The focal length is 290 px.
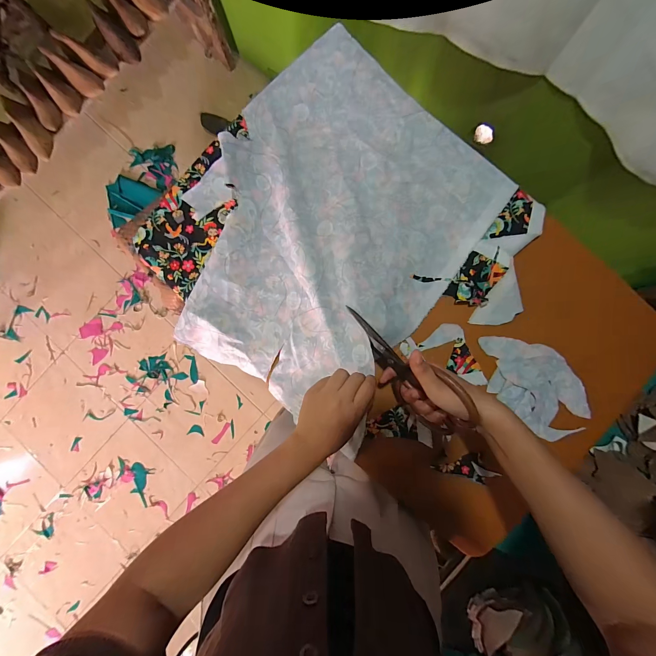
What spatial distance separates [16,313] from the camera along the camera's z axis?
46.72 inches

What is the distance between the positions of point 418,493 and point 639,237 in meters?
0.698

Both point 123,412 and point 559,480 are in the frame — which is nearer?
point 559,480

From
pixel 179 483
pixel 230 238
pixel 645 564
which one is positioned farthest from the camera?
pixel 179 483

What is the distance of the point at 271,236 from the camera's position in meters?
0.455

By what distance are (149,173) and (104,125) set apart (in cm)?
25.0

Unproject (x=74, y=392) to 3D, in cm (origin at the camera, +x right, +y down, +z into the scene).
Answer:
(-104.2, 26.5, 117.8)

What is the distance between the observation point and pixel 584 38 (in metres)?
0.461

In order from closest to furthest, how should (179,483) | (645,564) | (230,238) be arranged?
1. (645,564)
2. (230,238)
3. (179,483)

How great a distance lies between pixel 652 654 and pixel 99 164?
1792mm

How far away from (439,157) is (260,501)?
0.538 metres

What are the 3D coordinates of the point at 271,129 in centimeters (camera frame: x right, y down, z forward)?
(-8.9, -31.4, 45.3)

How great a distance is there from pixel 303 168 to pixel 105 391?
1.239 metres

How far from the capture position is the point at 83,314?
119.2 centimetres

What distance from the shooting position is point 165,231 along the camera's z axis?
45.9cm

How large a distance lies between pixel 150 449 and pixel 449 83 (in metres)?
1.556

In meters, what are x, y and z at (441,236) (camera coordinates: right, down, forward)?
(0.178, -0.144, 0.448)

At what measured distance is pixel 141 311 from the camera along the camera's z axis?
1.179m

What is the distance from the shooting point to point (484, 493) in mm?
430

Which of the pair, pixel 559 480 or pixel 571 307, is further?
pixel 571 307

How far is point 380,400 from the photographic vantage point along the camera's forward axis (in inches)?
17.58

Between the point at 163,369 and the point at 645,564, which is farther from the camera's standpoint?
the point at 163,369

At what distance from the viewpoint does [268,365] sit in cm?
44.4
